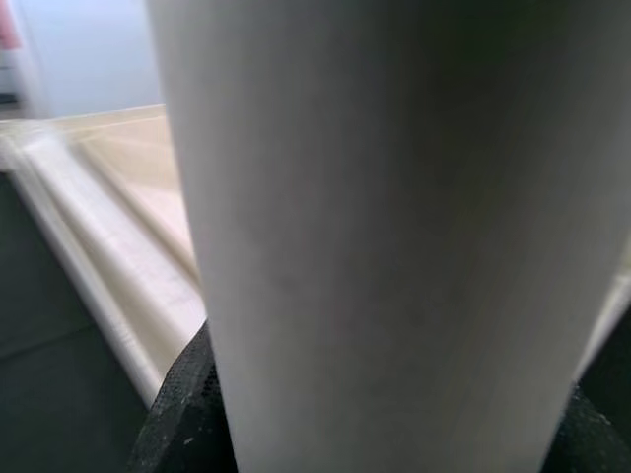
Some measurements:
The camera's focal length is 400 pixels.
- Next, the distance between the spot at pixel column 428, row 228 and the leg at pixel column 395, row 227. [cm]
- That's roughly 0.4 centimeters.
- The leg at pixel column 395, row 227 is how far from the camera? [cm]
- It's roughly 4.8 centimeters from the lens.
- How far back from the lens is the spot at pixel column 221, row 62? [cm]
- It's 4.8 centimeters away.
